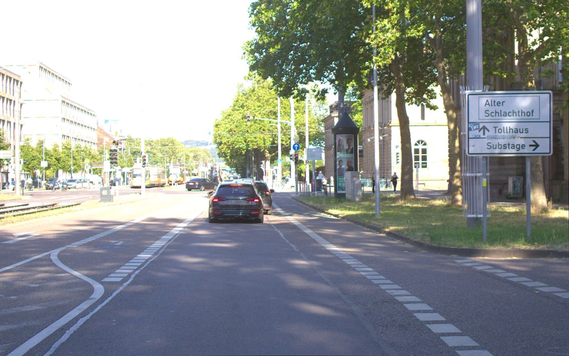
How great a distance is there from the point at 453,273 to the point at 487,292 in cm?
282

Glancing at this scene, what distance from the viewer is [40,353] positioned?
8.19 m

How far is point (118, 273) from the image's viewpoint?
1515 centimetres

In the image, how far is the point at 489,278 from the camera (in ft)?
46.9

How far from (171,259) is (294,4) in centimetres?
2905

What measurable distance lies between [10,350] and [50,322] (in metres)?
1.59

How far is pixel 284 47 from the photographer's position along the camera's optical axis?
4664 cm

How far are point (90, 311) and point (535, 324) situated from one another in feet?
14.8

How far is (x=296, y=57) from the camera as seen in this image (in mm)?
47023

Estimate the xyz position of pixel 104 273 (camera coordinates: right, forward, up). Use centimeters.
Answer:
(-266, 1519, -147)

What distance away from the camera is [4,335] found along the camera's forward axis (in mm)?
9059

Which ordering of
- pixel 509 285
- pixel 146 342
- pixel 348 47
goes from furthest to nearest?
1. pixel 348 47
2. pixel 509 285
3. pixel 146 342

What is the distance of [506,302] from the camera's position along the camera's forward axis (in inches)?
443

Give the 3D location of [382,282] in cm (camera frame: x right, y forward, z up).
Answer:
(135, 1373, -145)

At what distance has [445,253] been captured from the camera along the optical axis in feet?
64.7

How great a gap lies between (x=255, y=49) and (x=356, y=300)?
126 feet

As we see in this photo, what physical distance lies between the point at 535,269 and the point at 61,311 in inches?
303

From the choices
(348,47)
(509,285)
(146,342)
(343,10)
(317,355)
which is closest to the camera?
(317,355)

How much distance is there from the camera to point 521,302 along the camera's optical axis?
11.2m

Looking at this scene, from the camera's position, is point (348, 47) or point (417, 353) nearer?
point (417, 353)

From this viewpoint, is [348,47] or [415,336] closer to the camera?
[415,336]

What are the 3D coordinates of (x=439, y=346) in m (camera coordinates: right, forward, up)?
(1.31, 8.46, -1.42)

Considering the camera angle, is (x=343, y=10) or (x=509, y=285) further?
(x=343, y=10)
